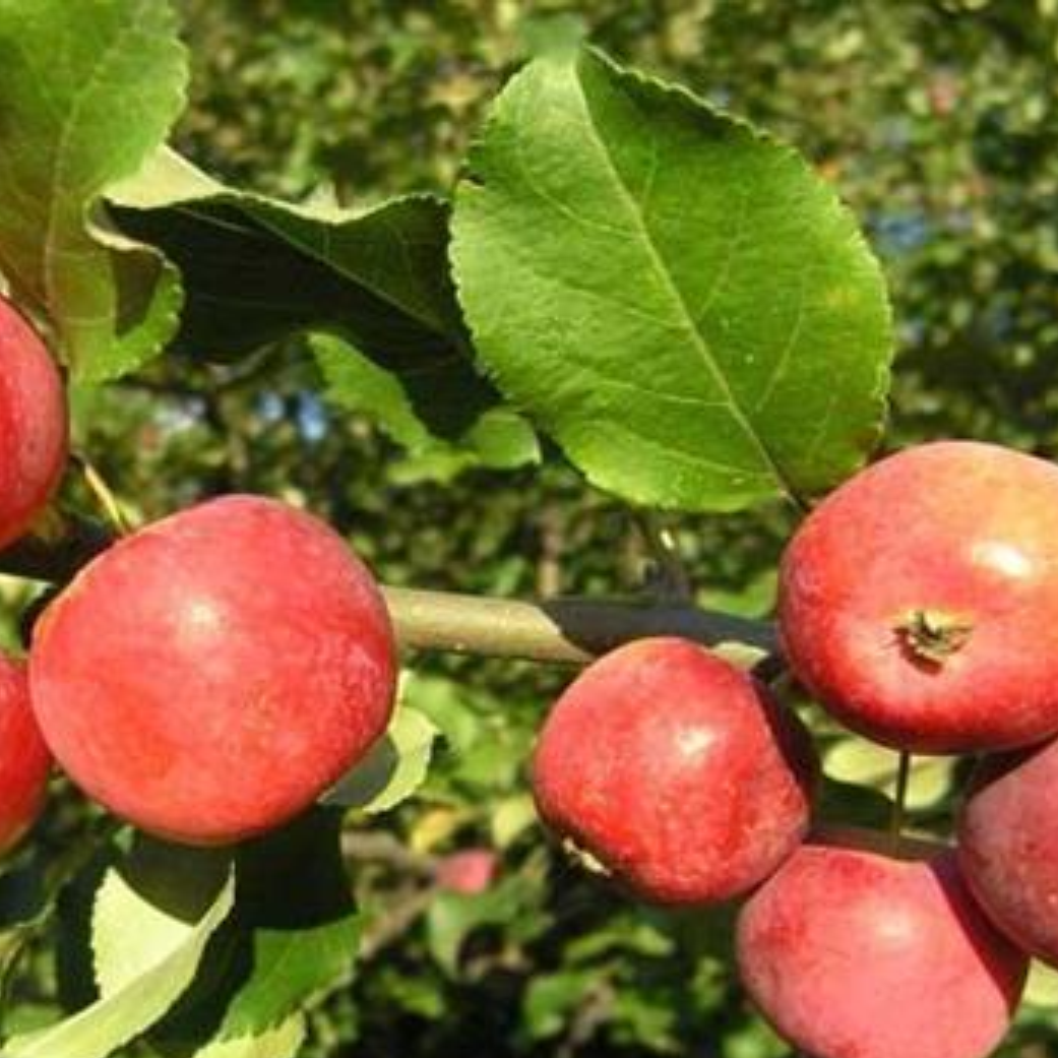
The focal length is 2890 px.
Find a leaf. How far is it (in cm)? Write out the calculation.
Location: (666, 291)
Edges: (495, 108), (843, 474)
Size in the image = √((843 − 495)² + (474 − 108)²) = 505 px
Actual size ≈ 6.2 cm
Distance = focal length × actual size ÷ size in the image = 2890 × 6.2 ÷ 505 = 35.5 cm
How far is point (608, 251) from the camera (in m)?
0.35
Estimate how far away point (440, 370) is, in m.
0.41
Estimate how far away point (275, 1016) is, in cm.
39.3
